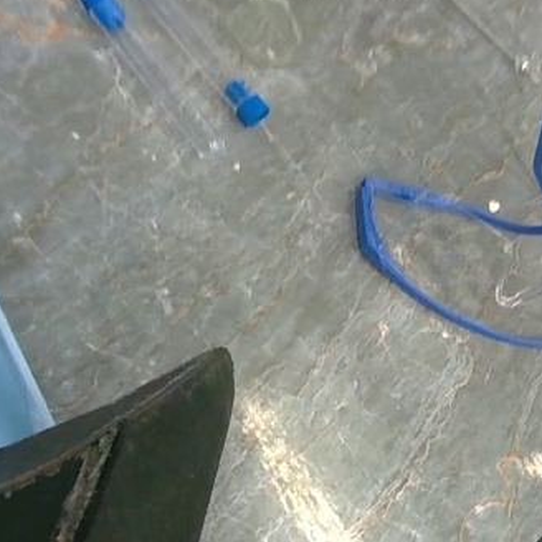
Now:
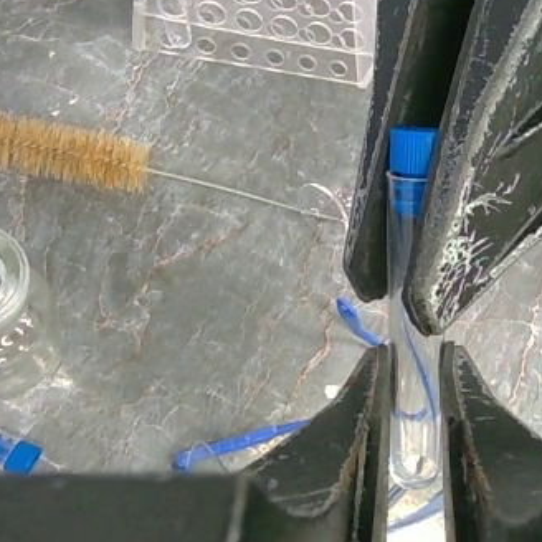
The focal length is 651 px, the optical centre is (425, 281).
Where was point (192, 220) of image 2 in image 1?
[430, 21]
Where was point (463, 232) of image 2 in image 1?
moved
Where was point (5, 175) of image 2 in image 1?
out of view
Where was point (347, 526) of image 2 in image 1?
on the gripper
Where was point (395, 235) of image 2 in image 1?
moved
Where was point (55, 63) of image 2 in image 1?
out of view
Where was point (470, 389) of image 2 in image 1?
on the gripper
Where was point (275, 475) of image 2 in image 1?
on the gripper
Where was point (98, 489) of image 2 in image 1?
on the gripper
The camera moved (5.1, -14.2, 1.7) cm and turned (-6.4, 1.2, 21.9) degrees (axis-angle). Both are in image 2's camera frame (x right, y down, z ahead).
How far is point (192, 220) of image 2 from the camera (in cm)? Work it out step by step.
In image 1: (430, 21)
Lens distortion: small
With the camera's turn undone = (430, 21) rotated by (6.4, -1.2, -21.9) degrees = (300, -46)
Parallax in y = -46 - 220 = -266 px
Pixels from centre = -46 - 281 = -327 px
Depth = (focal length · move down - pixels from centre · move ahead) / parallax = (651 · (-14.2) - (-327) · 1.7) / (-266) = (-9244.2 - (-555.9)) / (-266) = -8688.3 / (-266) = 32.7 cm
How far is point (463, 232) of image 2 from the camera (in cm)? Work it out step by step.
In image 1: it moved, so can't triangulate
Depth by eye ≈ 12.4 cm
